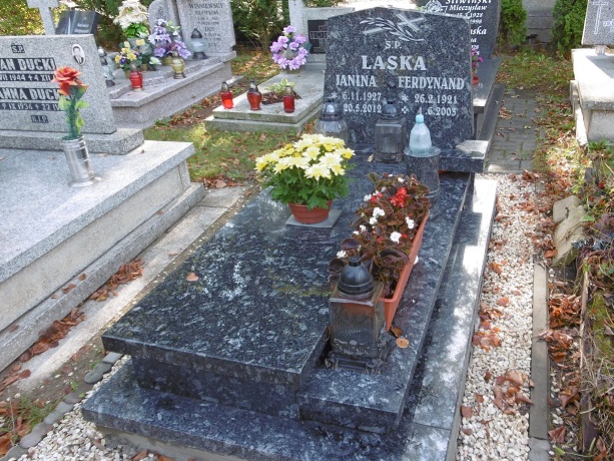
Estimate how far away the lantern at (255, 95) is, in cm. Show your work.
Endpoints: (254, 80), (254, 110)
Actual span ≈ 23.9 cm
Span in pixels = 110 - 80 = 30 px
Focal length ≈ 550 px
Distance = focal length · actual span / span in pixels = 550 · 23.9 / 30 = 438.2 cm
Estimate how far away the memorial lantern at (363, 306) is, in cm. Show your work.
Endpoints: (357, 255), (354, 370)
Actual span ≈ 31.6 cm
Span in pixels = √((357 - 354)² + (370 - 255)²) = 115 px
Distance = focal length · actual span / span in pixels = 550 · 31.6 / 115 = 151.1 cm
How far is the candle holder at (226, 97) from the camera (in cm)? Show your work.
Endpoints: (225, 81), (228, 109)
Actual span ≈ 22.1 cm
Span in pixels = √((228 - 225)² + (109 - 81)²) = 28 px
Distance = focal length · actual span / span in pixels = 550 · 22.1 / 28 = 434.1 cm
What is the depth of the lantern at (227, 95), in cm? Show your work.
Endpoints: (225, 81), (228, 109)
Actual span ≈ 22.1 cm
Span in pixels = √((228 - 225)² + (109 - 81)²) = 28 px
Distance = focal length · actual span / span in pixels = 550 · 22.1 / 28 = 434.1 cm
